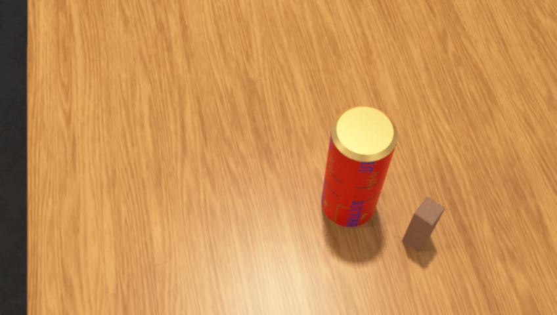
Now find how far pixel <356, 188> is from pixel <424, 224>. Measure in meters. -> 0.07 meters
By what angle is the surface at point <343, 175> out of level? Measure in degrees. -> 90°
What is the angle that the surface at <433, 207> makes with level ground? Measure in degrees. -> 0°
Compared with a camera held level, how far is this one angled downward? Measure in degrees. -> 60°
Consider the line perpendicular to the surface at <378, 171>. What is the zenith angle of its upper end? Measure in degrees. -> 90°
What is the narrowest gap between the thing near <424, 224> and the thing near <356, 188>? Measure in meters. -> 0.04 meters
